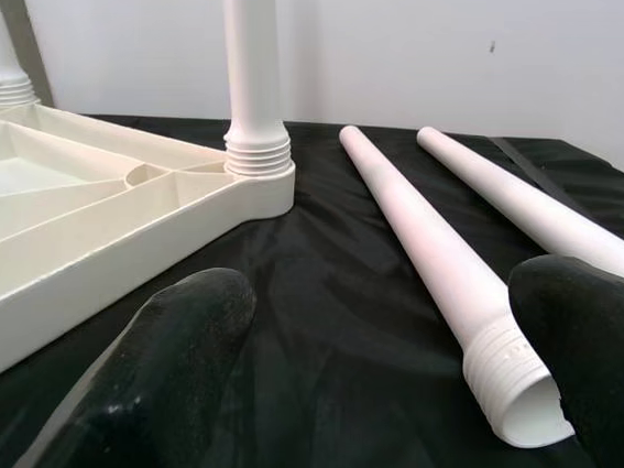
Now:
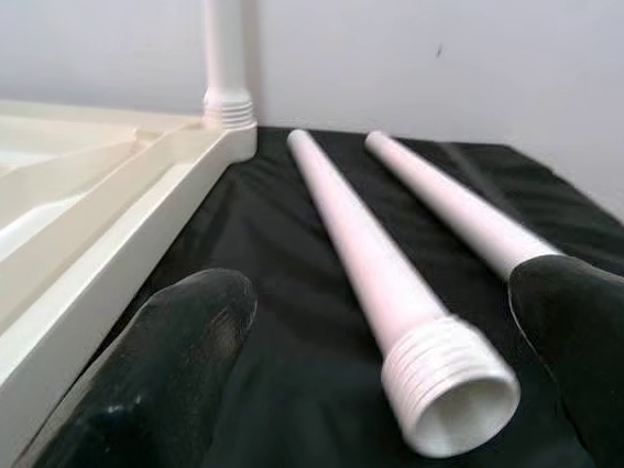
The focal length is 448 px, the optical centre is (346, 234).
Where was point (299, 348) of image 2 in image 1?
[373, 341]
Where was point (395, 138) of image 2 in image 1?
[447, 133]
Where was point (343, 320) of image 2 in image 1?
[414, 314]
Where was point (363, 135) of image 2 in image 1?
[415, 131]
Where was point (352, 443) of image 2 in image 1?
[435, 433]
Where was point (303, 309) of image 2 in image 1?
[372, 303]
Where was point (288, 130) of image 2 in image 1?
[341, 126]
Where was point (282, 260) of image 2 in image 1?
[347, 256]
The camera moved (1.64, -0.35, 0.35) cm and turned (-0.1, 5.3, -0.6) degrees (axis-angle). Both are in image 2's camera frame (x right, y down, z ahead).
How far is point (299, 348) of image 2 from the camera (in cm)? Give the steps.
Match in image 1: (373, 341)
Lens distortion: small
Without the rotation = (373, 341) rotated by (0.1, -5.3, 0.6) degrees = (330, 340)
Shift in x = 330 - 299 = 31 px
Pixels from centre = 330 - 346 = -16 px
Depth = (focal length * move right - pixels from centre * move ahead) / shift = (448 * 1.64 - (-16) * 0.35) / 31 = (734.72 - (-5.6)) / 31 = 740.32 / 31 = 23.9 cm
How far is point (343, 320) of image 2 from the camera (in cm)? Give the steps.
Match in image 1: (414, 314)
Lens distortion: small
Without the rotation = (414, 314) rotated by (0.1, -5.3, 0.6) degrees = (371, 313)
Shift in x = 371 - 343 = 28 px
Pixels from centre = 371 - 346 = 25 px
Depth = (focal length * move right - pixels from centre * move ahead) / shift = (448 * 1.64 - 25 * 0.35) / 28 = (734.72 - 8.75) / 28 = 725.97 / 28 = 25.9 cm
